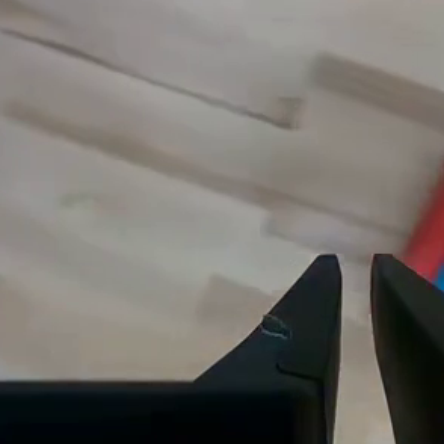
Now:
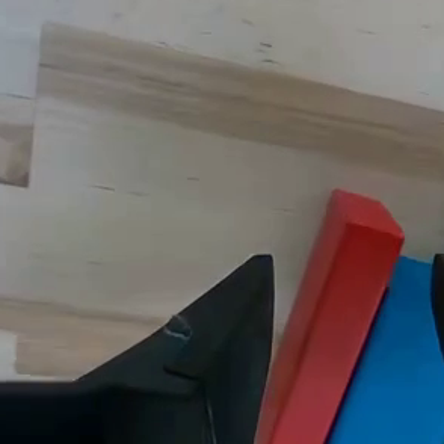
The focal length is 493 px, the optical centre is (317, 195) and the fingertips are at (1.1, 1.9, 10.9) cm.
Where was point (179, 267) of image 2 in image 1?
[361, 184]
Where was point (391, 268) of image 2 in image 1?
out of view
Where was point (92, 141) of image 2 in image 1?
[333, 111]
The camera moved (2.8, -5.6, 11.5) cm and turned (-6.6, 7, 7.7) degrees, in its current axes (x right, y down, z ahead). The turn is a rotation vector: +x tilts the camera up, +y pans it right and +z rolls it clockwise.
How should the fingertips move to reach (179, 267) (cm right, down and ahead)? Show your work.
In image 1: (361, 184)
Lens distortion: small
Corrected for the turn = (361, 184) rotated by (6.6, -7, -7.7) degrees = (295, 125)
Parallax in y = 125 − 267 = -142 px
Pixels from centre = 125 − 195 = -70 px
Depth = (focal length × move down − pixels from centre × move ahead) ÷ parallax = (493 × (-5.6) − (-70) × 11.5) ÷ (-142) = (-2760.8 − (-805)) ÷ (-142) = -1955.8 ÷ (-142) = 13.8 cm
Right of the camera = (x − centre x) × depth ÷ focal length = (179 − 317) × 13.8 ÷ 493 = -3.9 cm
Down from the camera = (y − centre y) × depth ÷ focal length = (267 − 195) × 13.8 ÷ 493 = 2.0 cm
Offset = (right, down, depth) − fingertips = (-3.9, 2.0, 13.8) − (1.1, 1.9, 10.9) = (-5.0, 0.1, 2.9) cm
Between the fingers? no
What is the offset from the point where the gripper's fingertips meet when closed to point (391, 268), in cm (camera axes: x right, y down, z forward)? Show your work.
In image 1: out of view, so can't triangulate
Depth ≈ 11.2 cm
Right of the camera = (x − centre x) × depth ÷ focal length = (391 − 317) × 11.2 ÷ 493 = 1.7 cm
Down from the camera = (y − centre y) × depth ÷ focal length = (268 − 195) × 11.2 ÷ 493 = 1.7 cm
Offset = (right, down, depth) − fingertips = (1.7, 1.7, 11.2) − (1.1, 1.9, 10.9) = (0.6, -0.2, 0.3) cm
Between the fingers? yes
